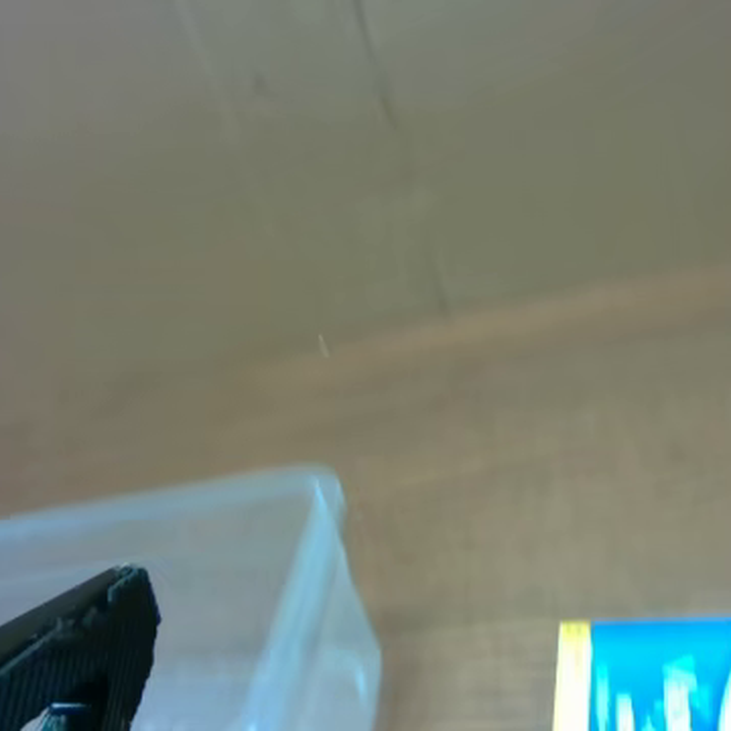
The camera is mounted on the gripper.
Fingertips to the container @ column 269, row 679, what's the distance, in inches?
roughly 4.9 in
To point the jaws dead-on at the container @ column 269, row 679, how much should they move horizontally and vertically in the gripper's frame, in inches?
left by 2.2 in; down by 3.6 in
